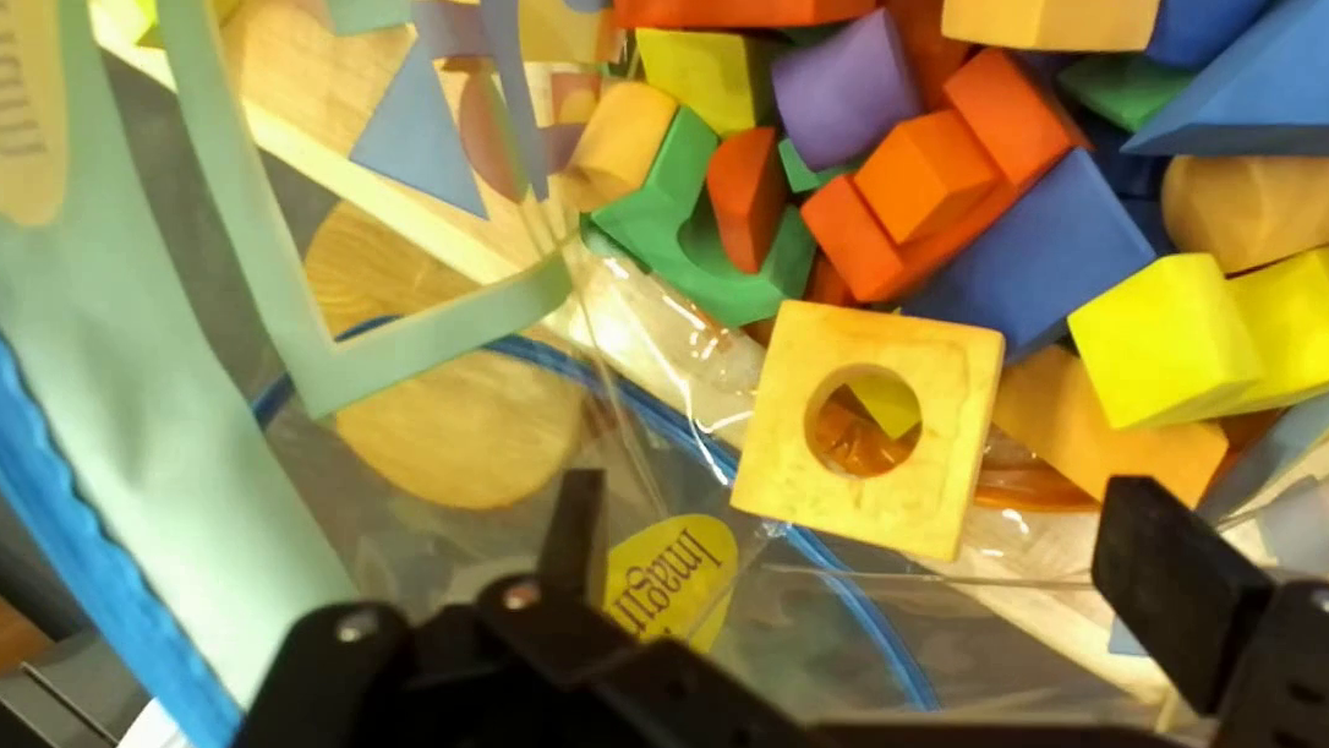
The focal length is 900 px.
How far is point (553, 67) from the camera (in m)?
0.296
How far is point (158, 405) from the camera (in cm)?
18.6
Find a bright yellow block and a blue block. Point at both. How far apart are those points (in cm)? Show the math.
Bright yellow block: pixel (1164, 343), depth ~ 23.8 cm
Blue block: pixel (1061, 247), depth ~ 26.0 cm
Offset in the image plane ~ 3.4 cm
Depth offset = 26.0 - 23.8 = 2.2 cm
Distance = sqrt(offset in the image plane**2 + depth offset**2) = sqrt(3.4**2 + 2.2**2) = 4.0 cm
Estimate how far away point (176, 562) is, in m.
0.185
